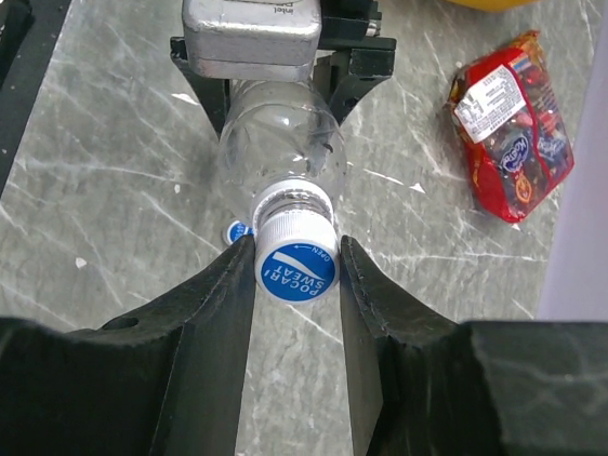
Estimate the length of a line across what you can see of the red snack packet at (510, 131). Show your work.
True size ~ 20.3 cm
Endpoints: (488, 56), (533, 208)
Size in pixels = sqrt((533 - 488)**2 + (208 - 56)**2) = 159 px
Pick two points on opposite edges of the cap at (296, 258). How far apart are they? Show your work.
True size ~ 3.0 cm
Endpoints: (296, 210), (296, 303)
Size in pixels = 303 - 210 = 93 px
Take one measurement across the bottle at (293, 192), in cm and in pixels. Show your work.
True size ~ 5.1 cm
Endpoints: (222, 192), (341, 192)
Size in pixels = 341 - 222 = 119 px
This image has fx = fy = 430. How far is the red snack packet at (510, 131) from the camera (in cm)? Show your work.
Depth = focal length * true size / size in pixels = 430 * 20.3 / 159 = 54.9 cm
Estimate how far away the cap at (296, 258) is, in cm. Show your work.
Depth = focal length * true size / size in pixels = 430 * 3.0 / 93 = 13.9 cm
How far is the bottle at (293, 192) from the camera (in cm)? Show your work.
Depth = focal length * true size / size in pixels = 430 * 5.1 / 119 = 18.4 cm
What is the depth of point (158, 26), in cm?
39.7
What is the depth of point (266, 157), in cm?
17.2
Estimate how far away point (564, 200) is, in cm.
67.7
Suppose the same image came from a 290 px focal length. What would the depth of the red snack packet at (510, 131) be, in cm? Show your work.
Depth = focal length * true size / size in pixels = 290 * 20.3 / 159 = 37.0 cm
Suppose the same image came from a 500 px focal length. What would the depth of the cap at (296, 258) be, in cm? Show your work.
Depth = focal length * true size / size in pixels = 500 * 3.0 / 93 = 16.1 cm
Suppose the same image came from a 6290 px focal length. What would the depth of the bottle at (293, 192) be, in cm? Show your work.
Depth = focal length * true size / size in pixels = 6290 * 5.1 / 119 = 269.6 cm
